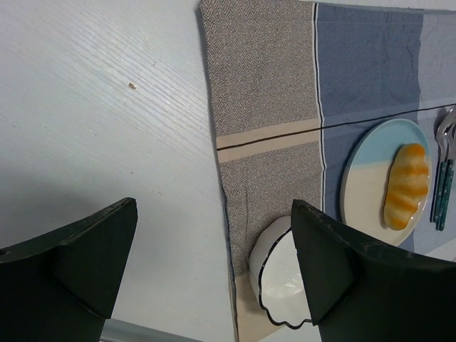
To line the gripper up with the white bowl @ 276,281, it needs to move 2.9 inches right.
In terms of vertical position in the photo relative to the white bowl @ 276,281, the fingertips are further up.
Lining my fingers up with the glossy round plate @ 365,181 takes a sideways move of 8.3 inches right.
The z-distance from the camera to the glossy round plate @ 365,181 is 15.9 inches.
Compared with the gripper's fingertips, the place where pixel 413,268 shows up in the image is lower.
